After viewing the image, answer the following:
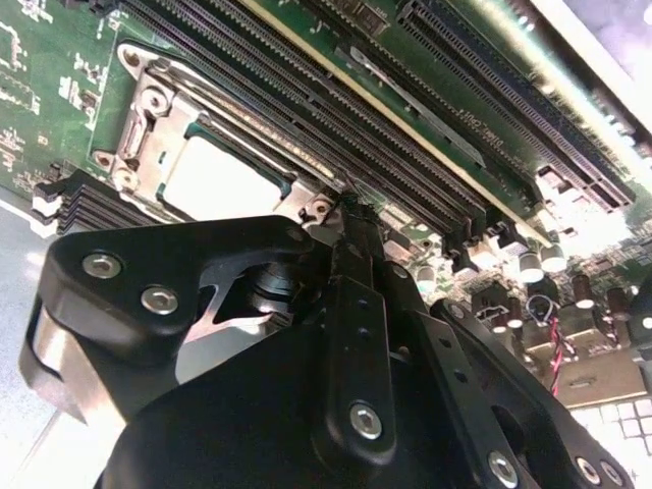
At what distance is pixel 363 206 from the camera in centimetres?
15.0

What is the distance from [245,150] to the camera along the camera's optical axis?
0.14m

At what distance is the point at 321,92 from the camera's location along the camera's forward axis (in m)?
0.12

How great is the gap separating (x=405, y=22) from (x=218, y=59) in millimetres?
58

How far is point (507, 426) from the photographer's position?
8.9cm

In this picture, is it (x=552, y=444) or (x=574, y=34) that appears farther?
(x=552, y=444)

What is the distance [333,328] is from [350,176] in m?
0.08

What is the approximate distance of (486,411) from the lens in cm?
7.4

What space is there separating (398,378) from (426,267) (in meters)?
0.10

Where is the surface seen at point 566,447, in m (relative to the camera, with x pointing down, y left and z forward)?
(0.040, -0.047, 0.078)

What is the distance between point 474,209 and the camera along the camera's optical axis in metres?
0.14

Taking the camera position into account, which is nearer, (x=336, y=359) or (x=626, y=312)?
(x=336, y=359)

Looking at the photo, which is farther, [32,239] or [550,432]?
[32,239]

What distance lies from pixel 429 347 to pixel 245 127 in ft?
0.32

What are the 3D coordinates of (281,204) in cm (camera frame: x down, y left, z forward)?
(-1.5, 1.6, 15.7)

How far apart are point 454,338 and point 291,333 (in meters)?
0.04

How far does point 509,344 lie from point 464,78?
128mm

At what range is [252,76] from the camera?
124 millimetres

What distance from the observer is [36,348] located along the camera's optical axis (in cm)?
7.5

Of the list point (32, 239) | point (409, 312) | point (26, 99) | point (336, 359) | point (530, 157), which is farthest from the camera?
point (32, 239)

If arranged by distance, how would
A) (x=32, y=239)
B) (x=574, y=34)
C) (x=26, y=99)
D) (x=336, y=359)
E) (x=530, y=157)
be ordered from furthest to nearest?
(x=32, y=239) > (x=26, y=99) > (x=530, y=157) > (x=336, y=359) > (x=574, y=34)

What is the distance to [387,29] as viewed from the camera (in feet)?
0.35

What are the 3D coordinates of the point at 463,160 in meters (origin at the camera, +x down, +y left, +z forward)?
(-0.021, -0.035, 0.102)
